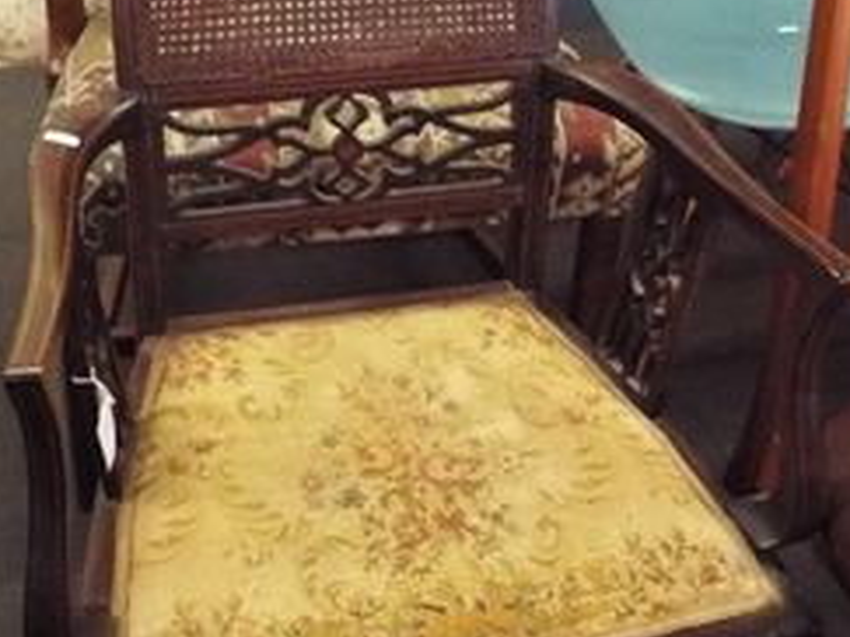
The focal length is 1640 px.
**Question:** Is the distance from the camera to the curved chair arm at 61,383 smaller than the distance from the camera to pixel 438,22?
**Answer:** Yes

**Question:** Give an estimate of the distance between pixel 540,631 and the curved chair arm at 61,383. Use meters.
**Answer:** About 0.369 m

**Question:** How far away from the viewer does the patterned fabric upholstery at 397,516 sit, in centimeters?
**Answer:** About 118.2 cm

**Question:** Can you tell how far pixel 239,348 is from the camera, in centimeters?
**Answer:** About 133.4 cm

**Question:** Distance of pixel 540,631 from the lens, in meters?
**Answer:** About 1.131 m

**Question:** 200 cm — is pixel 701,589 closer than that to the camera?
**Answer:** Yes

